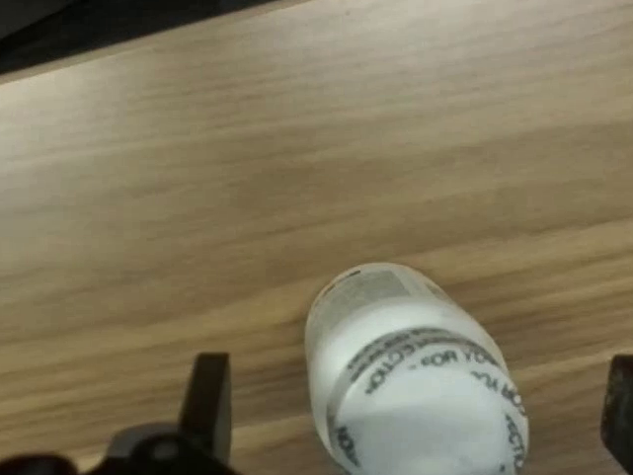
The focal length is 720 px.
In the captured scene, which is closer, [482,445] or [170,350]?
[482,445]

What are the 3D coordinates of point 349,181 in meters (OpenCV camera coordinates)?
(0.010, -0.017, 0.221)

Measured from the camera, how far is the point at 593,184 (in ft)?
0.734

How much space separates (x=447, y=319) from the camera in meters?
0.158

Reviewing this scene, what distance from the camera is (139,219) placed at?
0.723 ft

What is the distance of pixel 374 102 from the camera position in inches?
8.61

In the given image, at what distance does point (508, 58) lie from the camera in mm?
218

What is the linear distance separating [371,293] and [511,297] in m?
0.063

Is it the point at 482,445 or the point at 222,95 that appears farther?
the point at 222,95

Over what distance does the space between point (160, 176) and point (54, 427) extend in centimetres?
8.8

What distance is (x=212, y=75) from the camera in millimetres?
216

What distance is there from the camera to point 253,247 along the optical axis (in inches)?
8.76

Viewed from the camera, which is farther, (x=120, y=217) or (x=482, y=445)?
(x=120, y=217)

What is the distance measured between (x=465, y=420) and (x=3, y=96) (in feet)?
0.531

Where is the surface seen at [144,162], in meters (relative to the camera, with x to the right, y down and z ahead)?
(-0.052, -0.023, 0.218)

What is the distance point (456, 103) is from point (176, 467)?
14.8cm

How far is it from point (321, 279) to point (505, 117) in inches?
2.88

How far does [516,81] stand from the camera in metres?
0.219

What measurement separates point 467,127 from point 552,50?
0.106ft

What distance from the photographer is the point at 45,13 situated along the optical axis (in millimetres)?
1191

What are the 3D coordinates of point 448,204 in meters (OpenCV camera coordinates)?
(0.040, -0.010, 0.223)
